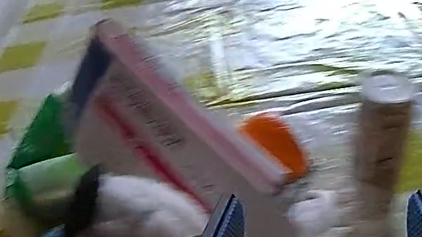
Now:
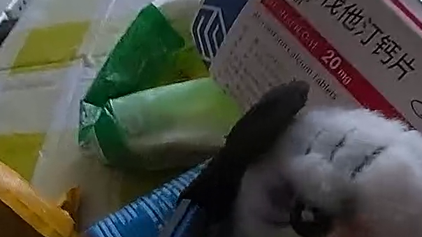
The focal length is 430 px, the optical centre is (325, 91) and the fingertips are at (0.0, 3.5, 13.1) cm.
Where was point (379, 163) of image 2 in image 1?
[146, 223]
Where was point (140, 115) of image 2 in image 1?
[40, 178]
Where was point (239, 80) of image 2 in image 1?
[90, 154]
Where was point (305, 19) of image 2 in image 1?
[120, 113]
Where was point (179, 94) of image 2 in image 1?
[65, 163]
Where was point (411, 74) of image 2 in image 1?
[183, 150]
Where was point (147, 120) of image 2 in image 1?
[45, 182]
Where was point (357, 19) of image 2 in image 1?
[149, 113]
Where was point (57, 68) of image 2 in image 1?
out of view
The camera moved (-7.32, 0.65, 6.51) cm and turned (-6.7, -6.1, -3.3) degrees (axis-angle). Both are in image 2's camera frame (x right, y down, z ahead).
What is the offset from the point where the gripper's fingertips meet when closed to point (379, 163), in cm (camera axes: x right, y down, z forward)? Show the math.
Match in image 1: (146, 223)
Lens distortion: too large to triangulate
Estimated depth: about 9.7 cm
Right of the camera = (x - centre x) * depth / focal length = (379 - 325) * 9.7 / 430 = 1.2 cm
Down from the camera = (y - centre y) * depth / focal length = (163 - 91) * 9.7 / 430 = 1.6 cm
Offset = (right, down, depth) - fingertips = (1.2, 1.6, 9.7) - (0.0, 3.5, 13.1) = (1.2, -1.9, -3.4) cm
Is that point where the fingertips would close? no
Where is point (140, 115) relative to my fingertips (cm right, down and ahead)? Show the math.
Match in image 1: (40, 178)
Lens distortion: too large to triangulate
Estimated depth: about 18.0 cm
Right of the camera: about -8.3 cm
Down from the camera: about 1.0 cm
Offset = (right, down, depth) - fingertips = (-8.3, 1.0, 18.0) - (0.0, 3.5, 13.1) = (-8.3, -2.5, 4.9) cm
Is that point where the fingertips would close? no
